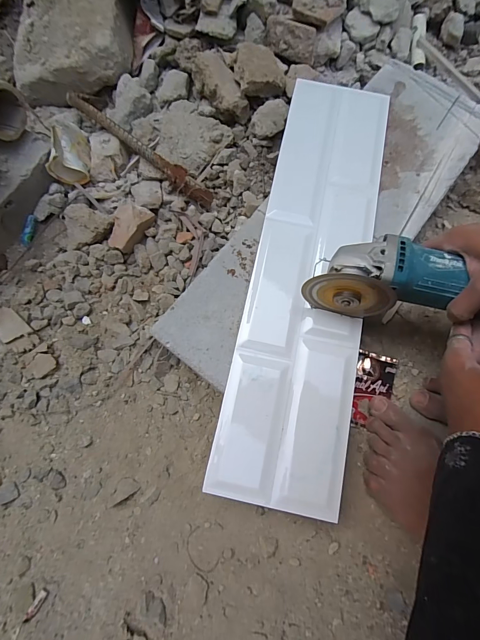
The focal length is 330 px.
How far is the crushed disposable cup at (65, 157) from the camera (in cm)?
53.8
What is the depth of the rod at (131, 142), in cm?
53.6
